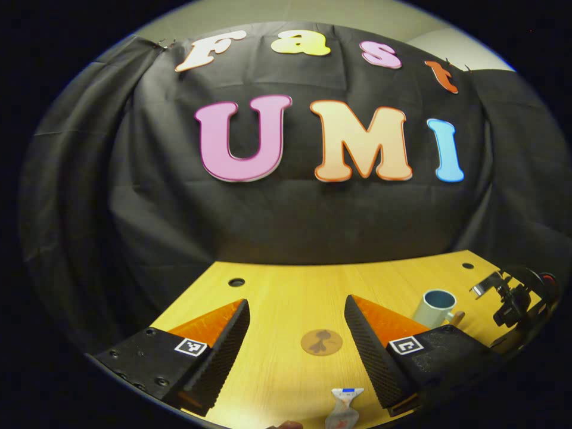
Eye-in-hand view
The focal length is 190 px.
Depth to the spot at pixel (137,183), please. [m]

0.582 m

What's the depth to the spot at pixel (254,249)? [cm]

70.3 cm

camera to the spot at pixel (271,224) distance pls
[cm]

66.8 cm

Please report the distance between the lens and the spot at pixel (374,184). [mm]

572 mm

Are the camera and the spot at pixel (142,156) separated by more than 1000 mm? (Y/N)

N

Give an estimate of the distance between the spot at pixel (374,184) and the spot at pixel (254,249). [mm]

506 mm

